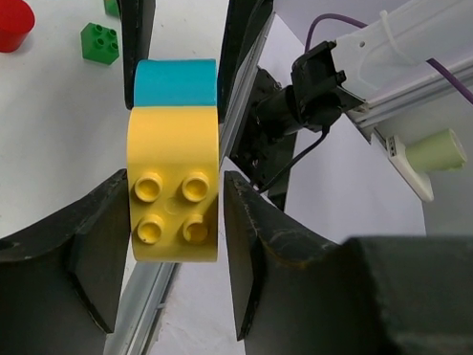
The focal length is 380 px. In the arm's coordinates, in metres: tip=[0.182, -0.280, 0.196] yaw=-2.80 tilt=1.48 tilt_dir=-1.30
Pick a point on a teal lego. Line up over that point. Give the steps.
Teal lego: pixel (175, 83)
Going straight down, the gripper lands at: (14, 261)
Offset right in the image ≈ -0.015 m (measured in the arm's xy plane; from this camera angle, the point appears right of the landing spot)
Offset up in the image ≈ 0.029 m
Image right, in the arm's axes = (cos(yaw), sin(yaw)) = (cos(-2.80), sin(-2.80)) = (-0.942, -0.335)
Image up, in the arm's axes = (-sin(yaw), cos(yaw)) = (0.335, -0.942)
Move = offset right × image right + offset up × image up = -0.015 × (-0.942, -0.335) + 0.029 × (0.335, -0.942) = (0.024, -0.022) m
Target = tip + move = (0.182, -0.280) + (0.024, -0.022) = (0.206, -0.302) m
Distance to move = √(0.024² + (-0.022)²) = 0.033 m
Lined up to begin with (within 0.02 m)? 0.033 ≥ 0.02, so no
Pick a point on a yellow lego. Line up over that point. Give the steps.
Yellow lego: pixel (172, 208)
Going straight down, the gripper lands at: (14, 261)
Offset right in the image ≈ -0.005 m (measured in the arm's xy plane; from this camera angle, the point appears right of the landing spot)
Offset up in the image ≈ -0.015 m (measured in the arm's xy plane; from this camera angle, the point appears above the landing spot)
Image right, in the arm's axes = (cos(yaw), sin(yaw)) = (cos(-2.80), sin(-2.80)) = (-0.942, -0.335)
Image up, in the arm's axes = (-sin(yaw), cos(yaw)) = (0.335, -0.942)
Move = offset right × image right + offset up × image up = -0.005 × (-0.942, -0.335) + (-0.015) × (0.335, -0.942) = (0.000, 0.016) m
Target = tip + move = (0.182, -0.280) + (0.000, 0.016) = (0.182, -0.264) m
Distance to move = √(0.000² + 0.016²) = 0.016 m
Lined up to begin with (within 0.02 m)? 0.016 < 0.02, so yes
